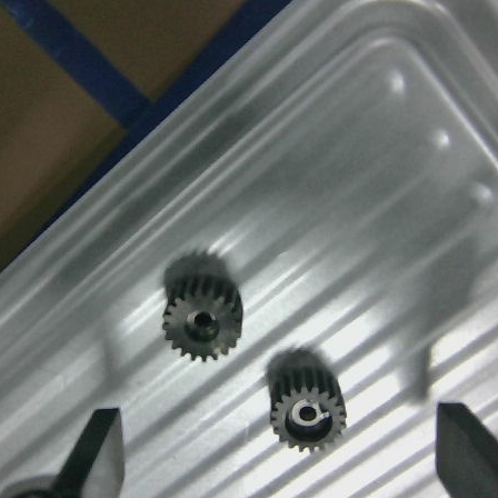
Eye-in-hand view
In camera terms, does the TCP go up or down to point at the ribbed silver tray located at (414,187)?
Up.
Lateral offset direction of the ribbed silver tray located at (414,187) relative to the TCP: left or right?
Right.
